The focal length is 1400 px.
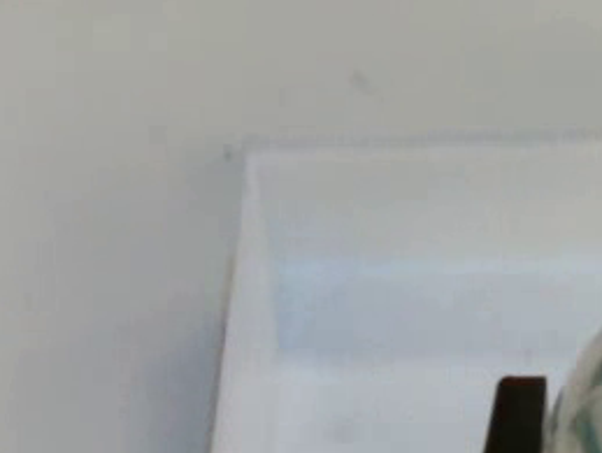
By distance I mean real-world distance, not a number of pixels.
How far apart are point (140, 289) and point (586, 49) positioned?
231 mm

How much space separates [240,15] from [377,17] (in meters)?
0.067

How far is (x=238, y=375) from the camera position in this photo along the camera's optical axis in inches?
19.81

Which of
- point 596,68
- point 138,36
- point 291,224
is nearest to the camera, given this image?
point 291,224

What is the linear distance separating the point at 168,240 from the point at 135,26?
12.9cm

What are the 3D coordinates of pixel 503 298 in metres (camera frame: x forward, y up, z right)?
(0.573, -0.030, 0.083)

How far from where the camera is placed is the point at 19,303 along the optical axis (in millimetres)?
613

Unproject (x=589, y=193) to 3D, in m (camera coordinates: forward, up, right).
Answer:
(0.539, 0.013, 0.112)

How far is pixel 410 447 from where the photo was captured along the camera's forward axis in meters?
0.543

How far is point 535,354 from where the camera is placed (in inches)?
21.89

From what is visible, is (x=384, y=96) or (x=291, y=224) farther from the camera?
(x=384, y=96)

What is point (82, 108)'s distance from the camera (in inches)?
26.36

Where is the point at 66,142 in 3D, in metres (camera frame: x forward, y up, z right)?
(0.659, 0.038, -0.106)

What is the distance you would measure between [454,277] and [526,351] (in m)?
0.046

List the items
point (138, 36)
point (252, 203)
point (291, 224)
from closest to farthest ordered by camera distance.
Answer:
point (252, 203), point (291, 224), point (138, 36)

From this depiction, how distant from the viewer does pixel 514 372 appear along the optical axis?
1.816 feet

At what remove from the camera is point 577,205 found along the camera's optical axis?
545 mm

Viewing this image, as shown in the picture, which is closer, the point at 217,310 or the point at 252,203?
the point at 252,203

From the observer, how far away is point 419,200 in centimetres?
55.1

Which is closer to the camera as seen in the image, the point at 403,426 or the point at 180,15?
the point at 403,426

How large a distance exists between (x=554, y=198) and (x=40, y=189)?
0.237 m

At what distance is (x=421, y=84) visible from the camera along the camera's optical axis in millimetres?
648

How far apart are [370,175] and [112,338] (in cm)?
13.5
